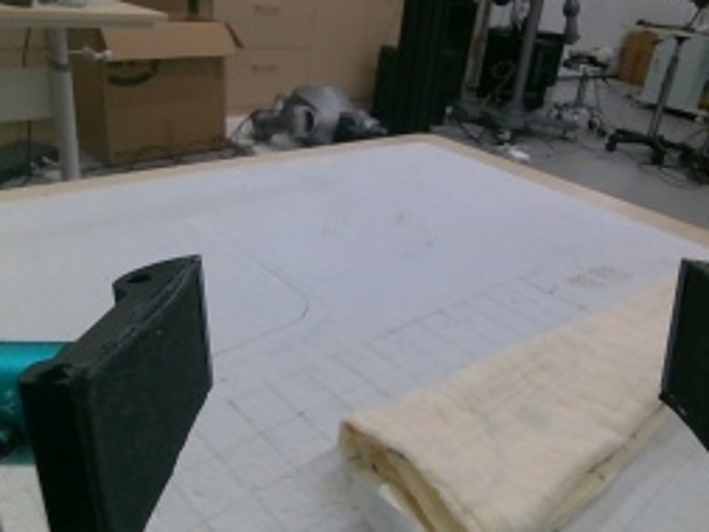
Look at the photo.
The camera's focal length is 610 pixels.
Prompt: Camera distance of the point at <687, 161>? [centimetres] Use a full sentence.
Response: The point at <687, 161> appears at a camera distance of 317.8 centimetres.

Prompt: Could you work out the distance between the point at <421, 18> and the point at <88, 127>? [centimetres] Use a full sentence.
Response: The real-world distance between the point at <421, 18> and the point at <88, 127> is approximately 128.7 centimetres.

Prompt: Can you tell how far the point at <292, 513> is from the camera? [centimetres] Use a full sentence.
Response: The camera is separated from the point at <292, 513> by 20.8 centimetres.

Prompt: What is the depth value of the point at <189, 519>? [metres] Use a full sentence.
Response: The point at <189, 519> has a depth from the camera of 0.201 metres.

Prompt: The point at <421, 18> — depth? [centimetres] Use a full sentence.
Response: Relative to the camera, the point at <421, 18> sits at a depth of 190.9 centimetres.

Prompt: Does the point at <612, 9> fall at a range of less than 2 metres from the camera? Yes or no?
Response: No.

